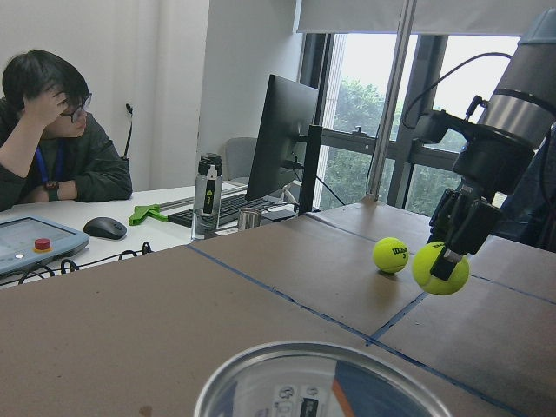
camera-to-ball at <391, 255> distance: 75.4 cm.
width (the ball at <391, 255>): 6.4 cm.
